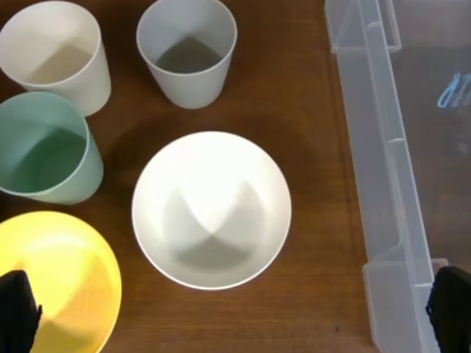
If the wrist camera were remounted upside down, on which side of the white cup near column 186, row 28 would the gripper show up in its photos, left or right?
left
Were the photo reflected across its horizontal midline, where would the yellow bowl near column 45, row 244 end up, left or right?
left
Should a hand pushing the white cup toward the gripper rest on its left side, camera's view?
yes
